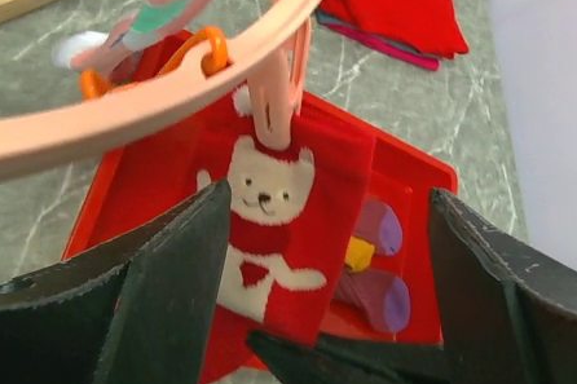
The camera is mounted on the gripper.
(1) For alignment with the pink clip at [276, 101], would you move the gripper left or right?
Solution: left
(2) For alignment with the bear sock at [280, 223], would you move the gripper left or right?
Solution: left
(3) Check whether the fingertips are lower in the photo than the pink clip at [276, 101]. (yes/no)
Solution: yes
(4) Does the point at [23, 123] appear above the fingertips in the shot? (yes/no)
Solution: yes
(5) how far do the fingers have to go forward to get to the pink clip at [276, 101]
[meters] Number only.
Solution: 0.037
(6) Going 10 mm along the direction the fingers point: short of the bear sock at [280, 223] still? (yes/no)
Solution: yes
